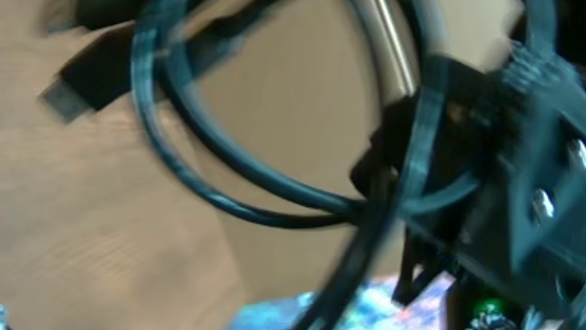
camera range to pixel 483,21: 848 mm.
distance camera to pixel 297,143: 932 mm.
deeper object, pixel 474,167 vs pixel 28,62: Pixel 28,62.
nearest pick (pixel 371,103, pixel 480,156): Pixel 480,156.
estimated depth of pixel 244,64: 934 mm.
